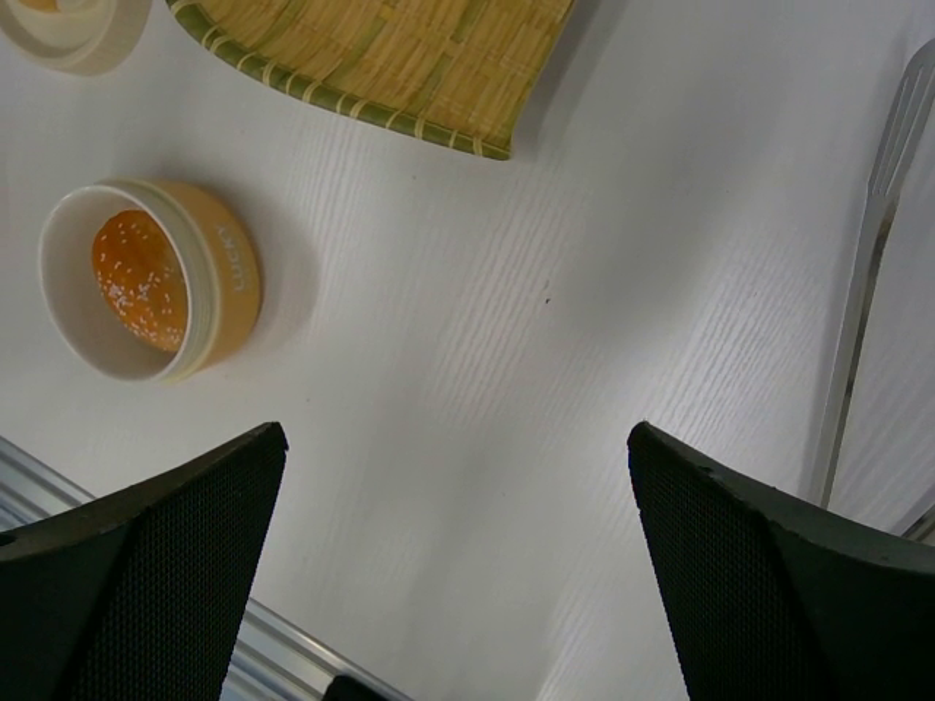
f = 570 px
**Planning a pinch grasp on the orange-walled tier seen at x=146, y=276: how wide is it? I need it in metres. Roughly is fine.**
0.12 metres wide.

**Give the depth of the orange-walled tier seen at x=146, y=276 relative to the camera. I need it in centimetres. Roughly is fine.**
Estimated at 30 centimetres.

